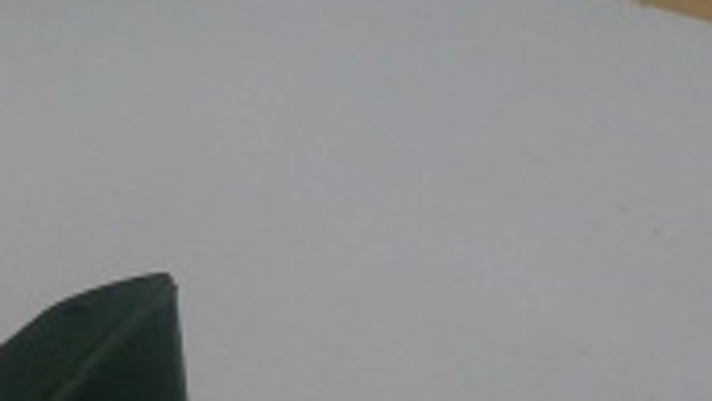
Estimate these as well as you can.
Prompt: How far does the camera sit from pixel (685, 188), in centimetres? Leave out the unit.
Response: 27.7

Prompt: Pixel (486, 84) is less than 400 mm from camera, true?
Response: Yes.

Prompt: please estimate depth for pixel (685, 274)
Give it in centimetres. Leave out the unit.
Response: 23.8

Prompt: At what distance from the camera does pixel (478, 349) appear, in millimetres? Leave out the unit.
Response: 217

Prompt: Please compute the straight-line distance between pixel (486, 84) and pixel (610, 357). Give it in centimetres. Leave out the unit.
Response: 15.7

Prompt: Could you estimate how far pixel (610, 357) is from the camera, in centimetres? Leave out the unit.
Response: 21.2

